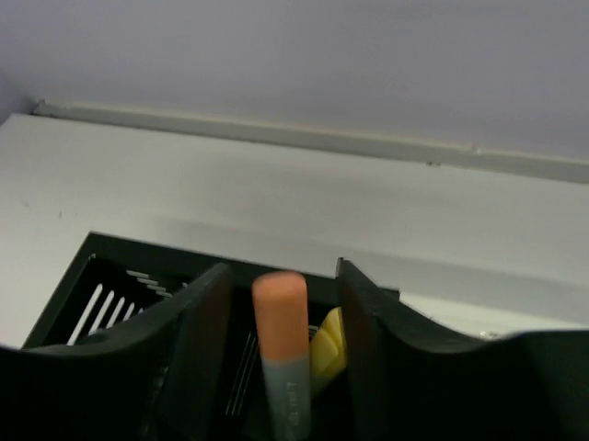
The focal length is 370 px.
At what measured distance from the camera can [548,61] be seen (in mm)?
295

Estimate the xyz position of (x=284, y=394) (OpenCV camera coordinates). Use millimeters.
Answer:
(-5, 76, 159)

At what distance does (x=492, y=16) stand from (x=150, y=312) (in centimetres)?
32.1

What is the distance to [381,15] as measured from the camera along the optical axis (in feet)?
0.99

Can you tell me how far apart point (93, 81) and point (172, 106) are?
4.38 inches

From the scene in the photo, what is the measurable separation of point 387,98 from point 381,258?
16.6cm

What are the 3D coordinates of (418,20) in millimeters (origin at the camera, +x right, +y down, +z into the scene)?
(100, -167, 296)

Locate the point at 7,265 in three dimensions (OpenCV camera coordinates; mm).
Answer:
(-303, 45, 378)

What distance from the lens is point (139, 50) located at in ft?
1.34

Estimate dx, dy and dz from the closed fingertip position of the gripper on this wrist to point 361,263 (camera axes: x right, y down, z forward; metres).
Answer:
(0.065, 0.018, 0.186)

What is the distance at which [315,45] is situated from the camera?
1.124 feet

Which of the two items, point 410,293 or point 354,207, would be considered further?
point 354,207

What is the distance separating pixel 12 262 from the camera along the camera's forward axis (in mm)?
379

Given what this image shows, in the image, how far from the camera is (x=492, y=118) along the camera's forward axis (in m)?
0.35

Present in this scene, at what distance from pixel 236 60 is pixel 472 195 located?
0.914 feet

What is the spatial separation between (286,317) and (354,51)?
283 millimetres

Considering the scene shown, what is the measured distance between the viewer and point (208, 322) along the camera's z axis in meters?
0.11

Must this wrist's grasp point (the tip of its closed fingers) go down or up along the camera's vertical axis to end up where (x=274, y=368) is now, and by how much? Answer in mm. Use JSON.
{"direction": "down", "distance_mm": 42}

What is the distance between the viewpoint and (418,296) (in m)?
0.31

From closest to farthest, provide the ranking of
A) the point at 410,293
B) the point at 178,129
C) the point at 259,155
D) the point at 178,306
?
the point at 178,306, the point at 410,293, the point at 259,155, the point at 178,129

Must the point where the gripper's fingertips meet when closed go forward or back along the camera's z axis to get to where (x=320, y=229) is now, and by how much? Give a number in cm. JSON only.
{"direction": "forward", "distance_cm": 20.9}

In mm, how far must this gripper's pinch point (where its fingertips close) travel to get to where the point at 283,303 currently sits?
16

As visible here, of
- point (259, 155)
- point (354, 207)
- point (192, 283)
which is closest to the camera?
point (192, 283)

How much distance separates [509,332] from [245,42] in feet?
1.17

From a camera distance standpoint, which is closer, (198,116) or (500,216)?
(500,216)

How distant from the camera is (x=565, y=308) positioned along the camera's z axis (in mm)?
295
